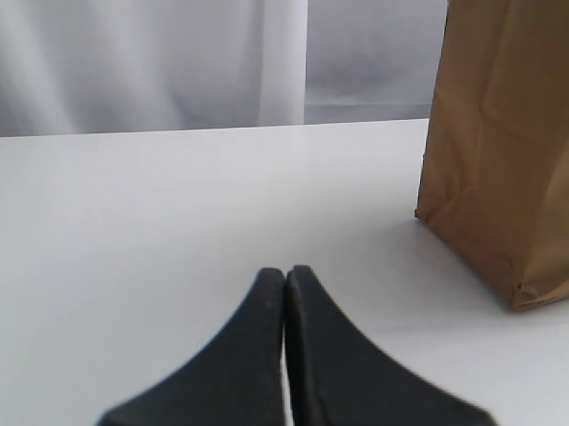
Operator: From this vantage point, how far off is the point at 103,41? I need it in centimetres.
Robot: Around 63.0 centimetres.
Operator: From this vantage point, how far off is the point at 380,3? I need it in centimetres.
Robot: Around 65.9 centimetres.
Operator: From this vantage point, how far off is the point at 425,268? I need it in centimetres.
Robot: Around 40.3 centimetres.
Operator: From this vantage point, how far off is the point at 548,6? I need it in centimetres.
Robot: Around 26.3 centimetres.
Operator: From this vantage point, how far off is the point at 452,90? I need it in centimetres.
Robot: Around 36.3 centimetres.
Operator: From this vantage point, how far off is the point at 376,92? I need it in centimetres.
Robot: Around 74.1 centimetres.
